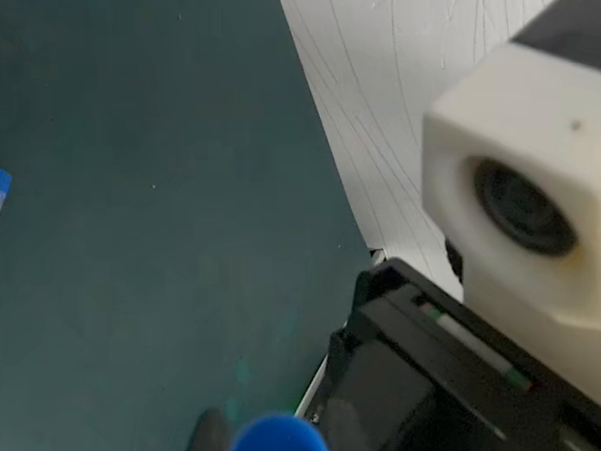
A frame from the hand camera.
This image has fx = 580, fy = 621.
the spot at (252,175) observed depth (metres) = 0.52
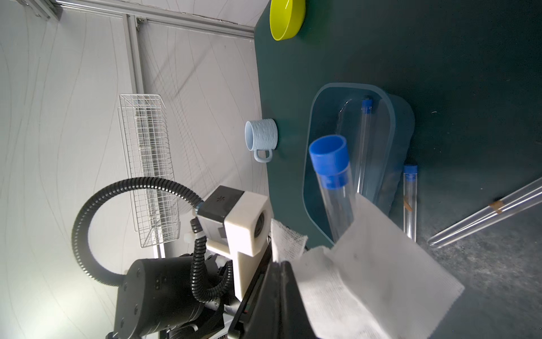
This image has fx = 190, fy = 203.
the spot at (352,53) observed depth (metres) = 0.33
